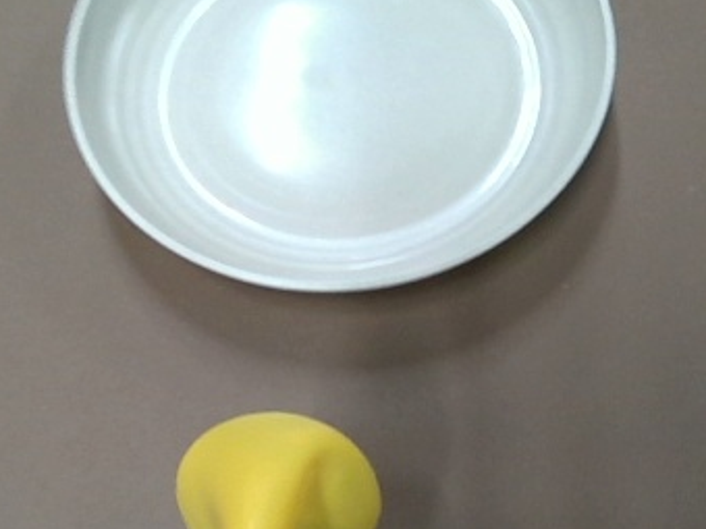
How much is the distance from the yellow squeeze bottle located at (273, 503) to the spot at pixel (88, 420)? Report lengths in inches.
6.0 inches
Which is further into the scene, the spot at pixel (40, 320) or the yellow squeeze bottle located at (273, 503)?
the spot at pixel (40, 320)
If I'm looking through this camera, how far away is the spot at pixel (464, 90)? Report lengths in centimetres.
31.8 centimetres
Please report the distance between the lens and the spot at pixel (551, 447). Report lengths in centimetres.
26.3 centimetres
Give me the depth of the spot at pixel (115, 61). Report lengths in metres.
0.318 metres
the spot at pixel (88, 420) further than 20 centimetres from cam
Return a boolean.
true
